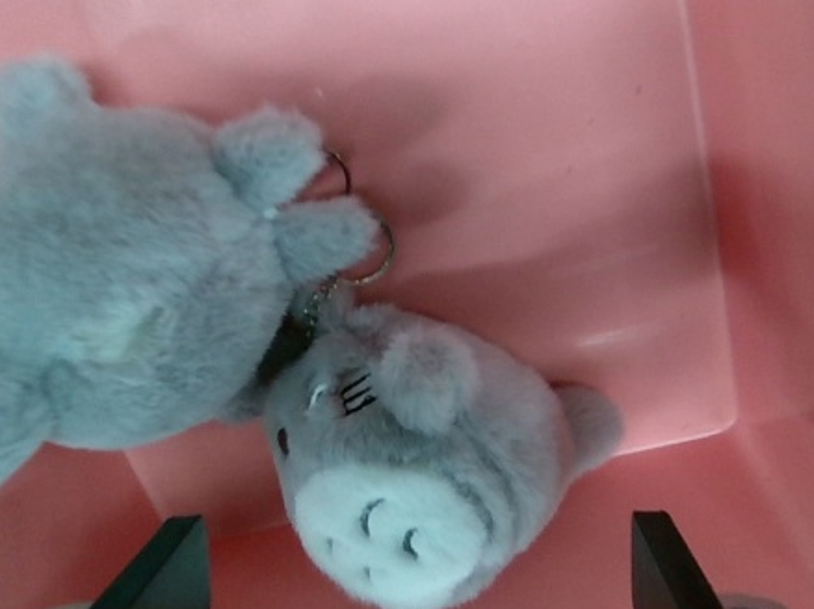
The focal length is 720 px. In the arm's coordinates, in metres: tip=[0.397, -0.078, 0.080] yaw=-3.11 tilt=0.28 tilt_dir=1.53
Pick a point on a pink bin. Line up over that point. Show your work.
Pink bin: at (614, 56)
Spot straight below the gripper: (422, 494)
Offset right in the picture ≈ 0.053 m
Offset up in the picture ≈ 0.094 m
Picture right, in the arm's axes = (cos(yaw), sin(yaw)) = (cos(-3.11), sin(-3.11)) = (-1.000, -0.032)
Picture up, in the arm's axes = (-sin(yaw), cos(yaw)) = (0.032, -1.000)
Move = offset right · picture right + offset up · picture up = 0.053 · (-1.000, -0.032) + 0.094 · (0.032, -1.000) = (-0.050, -0.096) m
Goal = tip + move = (0.397, -0.078) + (-0.050, -0.096) = (0.347, -0.174) m
Length of the move = √((-0.050)² + (-0.096)²) = 0.108 m
Lined up already (within 0.02 m)? 0.108 ≥ 0.02, so no
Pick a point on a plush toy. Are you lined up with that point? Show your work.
Plush toy: at (131, 251)
Spot straight below the gripper: (422, 494)
Offset right in the picture ≈ -0.063 m
Offset up in the picture ≈ 0.060 m
Picture right, in the arm's axes = (cos(yaw), sin(yaw)) = (cos(-3.11), sin(-3.11)) = (-1.000, -0.032)
Picture up, in the arm's axes = (-sin(yaw), cos(yaw)) = (0.032, -1.000)
Move = offset right · picture right + offset up · picture up = -0.063 · (-1.000, -0.032) + 0.060 · (0.032, -1.000) = (0.065, -0.058) m
Goal = tip + move = (0.397, -0.078) + (0.065, -0.058) = (0.462, -0.136) m
Length of the move = √(0.065² + (-0.058)²) = 0.087 m
Lined up (within 0.02 m)? 0.087 ≥ 0.02, so no
